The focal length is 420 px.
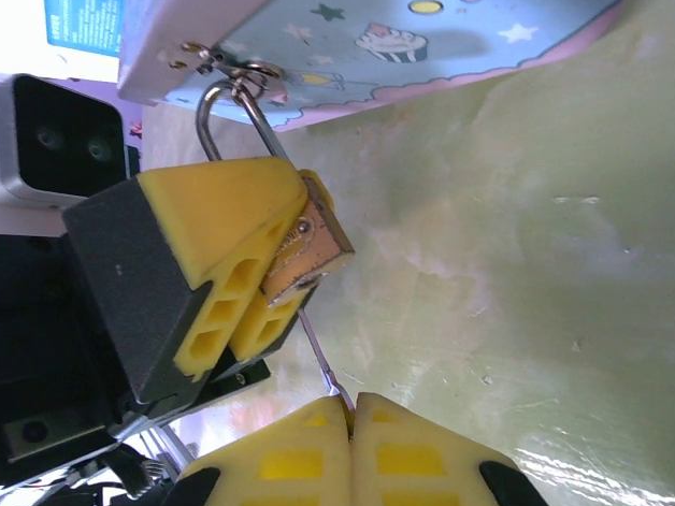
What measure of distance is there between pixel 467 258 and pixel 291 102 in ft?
0.280

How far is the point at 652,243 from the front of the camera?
8.4cm

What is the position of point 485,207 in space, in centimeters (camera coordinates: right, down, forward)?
(4.2, -1.3, 12.0)

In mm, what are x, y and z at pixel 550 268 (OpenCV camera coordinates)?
(53, 4, 103)

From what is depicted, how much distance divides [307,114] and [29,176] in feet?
0.330

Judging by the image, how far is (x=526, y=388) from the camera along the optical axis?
0.356ft

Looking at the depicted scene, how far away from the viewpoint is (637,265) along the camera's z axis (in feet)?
0.284

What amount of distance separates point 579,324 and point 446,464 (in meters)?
0.054

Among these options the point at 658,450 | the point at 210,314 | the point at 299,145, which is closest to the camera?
the point at 658,450

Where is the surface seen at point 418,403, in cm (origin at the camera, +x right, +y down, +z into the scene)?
(2.8, 5.2, 14.3)

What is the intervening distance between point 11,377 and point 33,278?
0.095 feet

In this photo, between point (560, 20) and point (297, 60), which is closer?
point (560, 20)

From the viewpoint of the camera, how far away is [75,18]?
1.112 feet

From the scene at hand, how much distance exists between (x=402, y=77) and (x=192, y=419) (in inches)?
15.47

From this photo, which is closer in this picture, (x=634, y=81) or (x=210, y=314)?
(x=634, y=81)

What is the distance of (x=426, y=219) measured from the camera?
14.0cm

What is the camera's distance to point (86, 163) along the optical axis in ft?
0.515

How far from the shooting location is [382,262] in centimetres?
15.9

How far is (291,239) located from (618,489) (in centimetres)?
9.5

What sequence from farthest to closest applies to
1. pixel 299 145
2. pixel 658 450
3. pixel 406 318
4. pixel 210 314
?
pixel 299 145 > pixel 406 318 > pixel 210 314 > pixel 658 450

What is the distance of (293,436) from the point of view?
7.3cm

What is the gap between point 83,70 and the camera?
0.394 meters

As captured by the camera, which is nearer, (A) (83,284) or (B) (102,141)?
(A) (83,284)
